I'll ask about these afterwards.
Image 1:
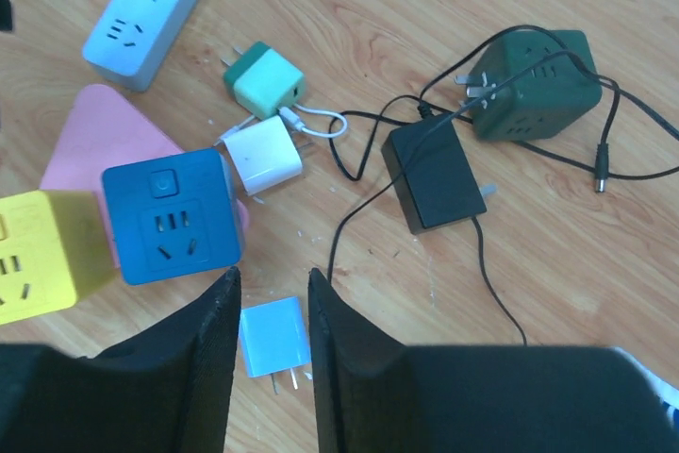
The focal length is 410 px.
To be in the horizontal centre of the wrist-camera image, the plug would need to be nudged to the right.
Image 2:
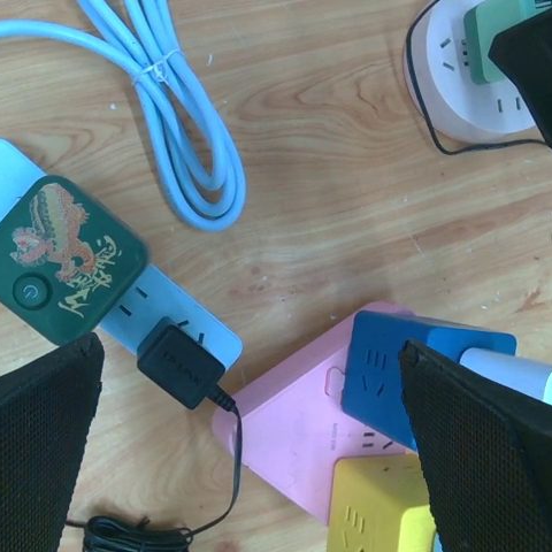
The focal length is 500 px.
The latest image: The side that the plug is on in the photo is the left.
